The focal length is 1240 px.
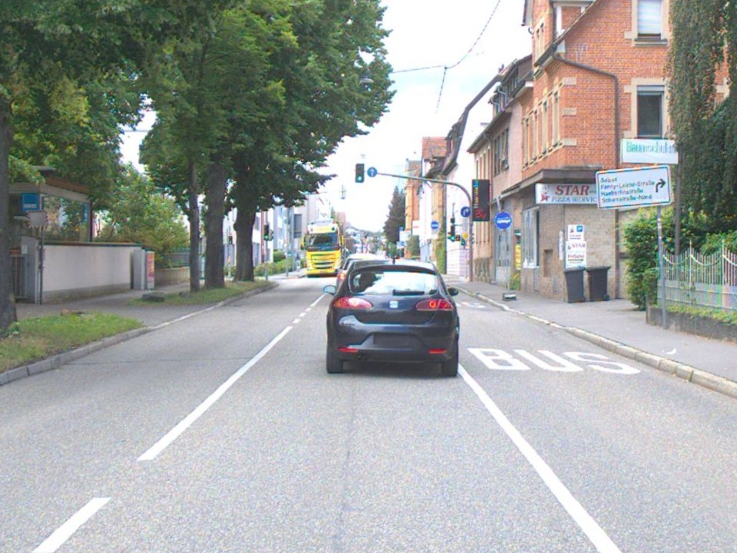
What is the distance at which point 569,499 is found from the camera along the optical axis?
312 inches

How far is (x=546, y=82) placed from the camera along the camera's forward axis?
43498 millimetres

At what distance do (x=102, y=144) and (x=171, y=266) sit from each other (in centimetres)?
2885

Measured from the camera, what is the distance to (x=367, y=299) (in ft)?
50.3

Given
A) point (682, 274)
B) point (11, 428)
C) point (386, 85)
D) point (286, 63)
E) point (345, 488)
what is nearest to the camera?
point (345, 488)

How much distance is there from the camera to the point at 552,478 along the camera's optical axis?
28.4 ft

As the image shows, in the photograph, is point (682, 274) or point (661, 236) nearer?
point (682, 274)

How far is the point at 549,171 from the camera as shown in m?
38.7

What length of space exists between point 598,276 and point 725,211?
6.38 metres

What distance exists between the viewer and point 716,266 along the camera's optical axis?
2734cm

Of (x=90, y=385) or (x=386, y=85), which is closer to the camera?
(x=90, y=385)

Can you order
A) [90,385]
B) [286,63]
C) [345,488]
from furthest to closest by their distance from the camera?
[286,63], [90,385], [345,488]

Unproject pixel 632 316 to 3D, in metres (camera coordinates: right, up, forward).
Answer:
(6.15, -0.90, 28.77)

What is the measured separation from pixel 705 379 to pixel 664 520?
29.6ft

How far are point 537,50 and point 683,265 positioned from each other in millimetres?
20095

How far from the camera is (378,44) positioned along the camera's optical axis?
5751 centimetres

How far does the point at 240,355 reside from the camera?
19.2 m

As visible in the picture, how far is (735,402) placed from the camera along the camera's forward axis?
13.6m

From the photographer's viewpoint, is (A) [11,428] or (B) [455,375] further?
(B) [455,375]

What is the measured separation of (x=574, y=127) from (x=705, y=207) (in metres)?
8.08

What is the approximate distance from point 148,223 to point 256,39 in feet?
62.9

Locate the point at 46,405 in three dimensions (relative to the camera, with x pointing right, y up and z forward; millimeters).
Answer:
(-3509, -1331, 13621)

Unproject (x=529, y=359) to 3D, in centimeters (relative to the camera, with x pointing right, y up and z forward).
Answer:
(241, -118, 1856)
